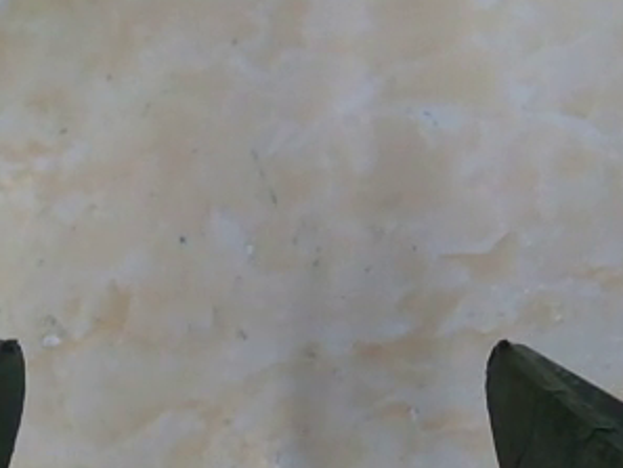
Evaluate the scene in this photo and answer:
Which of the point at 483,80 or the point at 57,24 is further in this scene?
the point at 57,24

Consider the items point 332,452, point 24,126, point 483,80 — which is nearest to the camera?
point 332,452

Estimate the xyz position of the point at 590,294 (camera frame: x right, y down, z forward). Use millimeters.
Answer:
(97, 21, 290)

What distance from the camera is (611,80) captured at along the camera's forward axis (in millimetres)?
304

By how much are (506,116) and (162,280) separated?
142mm

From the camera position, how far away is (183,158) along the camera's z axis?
320 millimetres

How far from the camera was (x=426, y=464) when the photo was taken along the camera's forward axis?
0.28 metres

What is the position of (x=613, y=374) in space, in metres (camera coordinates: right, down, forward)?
(0.103, 0.048, 0.283)

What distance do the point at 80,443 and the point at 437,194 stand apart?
161 millimetres

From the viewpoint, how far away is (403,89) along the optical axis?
0.31 metres

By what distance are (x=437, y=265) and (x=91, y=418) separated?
0.14 m

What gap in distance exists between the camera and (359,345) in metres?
0.30

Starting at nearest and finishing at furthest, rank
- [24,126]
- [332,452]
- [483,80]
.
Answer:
[332,452] < [483,80] < [24,126]

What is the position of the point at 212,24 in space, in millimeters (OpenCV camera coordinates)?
(-40, -84, 330)

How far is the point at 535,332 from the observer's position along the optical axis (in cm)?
28.9

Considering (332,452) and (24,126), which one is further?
(24,126)

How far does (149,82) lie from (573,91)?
0.534 ft

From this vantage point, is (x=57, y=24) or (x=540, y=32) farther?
(x=57, y=24)

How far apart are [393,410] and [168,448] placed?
0.08m

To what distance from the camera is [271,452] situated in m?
0.29

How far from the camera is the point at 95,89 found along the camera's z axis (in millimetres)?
331

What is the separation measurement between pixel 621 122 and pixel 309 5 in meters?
0.13

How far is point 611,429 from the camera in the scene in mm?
102
